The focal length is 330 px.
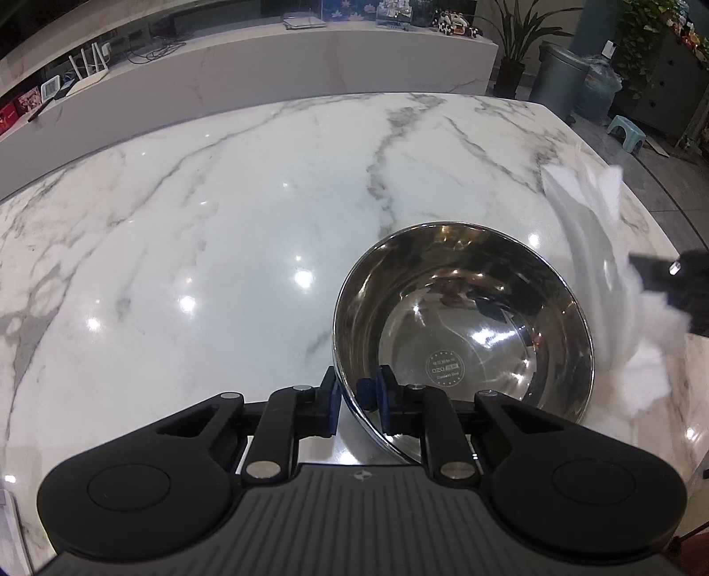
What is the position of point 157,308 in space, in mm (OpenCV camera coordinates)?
(-148, 9, 208)

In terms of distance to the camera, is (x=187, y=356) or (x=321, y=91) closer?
(x=187, y=356)

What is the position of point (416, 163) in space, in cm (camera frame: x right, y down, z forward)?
(5.6, -13.4, 31.3)

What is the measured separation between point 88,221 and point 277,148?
0.719 ft

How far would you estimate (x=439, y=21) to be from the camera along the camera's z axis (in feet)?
3.545

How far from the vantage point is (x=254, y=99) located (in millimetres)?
1114

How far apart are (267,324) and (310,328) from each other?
0.093 feet

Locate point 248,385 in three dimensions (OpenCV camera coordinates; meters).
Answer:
(-0.067, 0.054, 0.186)

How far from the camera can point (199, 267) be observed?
22.8 centimetres

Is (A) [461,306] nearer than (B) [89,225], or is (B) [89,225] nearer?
(A) [461,306]

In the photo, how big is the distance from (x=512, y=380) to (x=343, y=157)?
0.829 ft

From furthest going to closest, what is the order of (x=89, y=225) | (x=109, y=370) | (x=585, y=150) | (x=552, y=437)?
1. (x=585, y=150)
2. (x=89, y=225)
3. (x=109, y=370)
4. (x=552, y=437)

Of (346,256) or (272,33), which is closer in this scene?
(346,256)

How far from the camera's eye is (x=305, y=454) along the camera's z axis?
0.168 meters

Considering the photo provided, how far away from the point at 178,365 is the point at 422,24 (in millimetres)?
1591

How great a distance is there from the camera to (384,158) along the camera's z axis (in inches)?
12.30

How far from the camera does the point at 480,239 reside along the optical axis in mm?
182

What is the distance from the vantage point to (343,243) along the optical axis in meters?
0.249

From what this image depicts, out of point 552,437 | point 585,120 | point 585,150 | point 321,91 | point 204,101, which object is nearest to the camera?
point 552,437

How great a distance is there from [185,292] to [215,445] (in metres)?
0.179

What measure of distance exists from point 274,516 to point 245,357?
0.520ft

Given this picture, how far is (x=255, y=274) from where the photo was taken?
229 millimetres

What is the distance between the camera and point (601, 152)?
1300 mm
